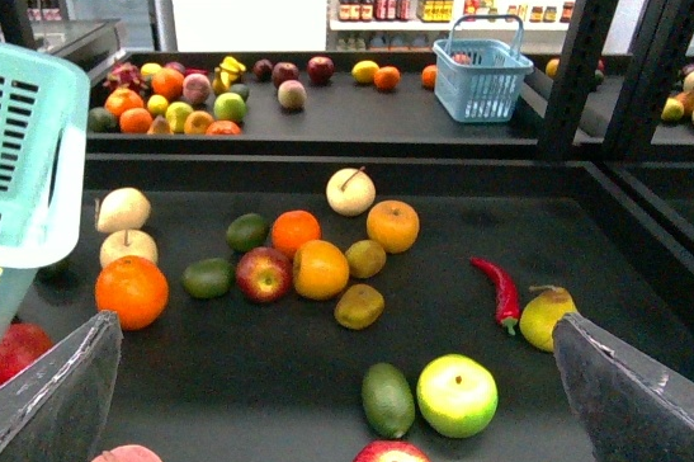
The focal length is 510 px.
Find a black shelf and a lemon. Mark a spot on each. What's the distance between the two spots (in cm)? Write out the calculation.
Black shelf: pixel (268, 416), depth ≈ 58.9 cm
Lemon: pixel (546, 316), depth ≈ 65.7 cm
Difference across the image ≈ 37.5 cm
Depth difference = 65.7 - 58.9 = 6.8 cm
Total distance = √(difference across the image² + depth difference²) = √(37.5² + 6.8²) = 38.1 cm
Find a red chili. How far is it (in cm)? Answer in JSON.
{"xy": [505, 293], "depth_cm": 73.9}
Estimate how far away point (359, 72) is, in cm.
177.4
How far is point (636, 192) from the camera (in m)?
0.914
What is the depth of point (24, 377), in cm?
7.4
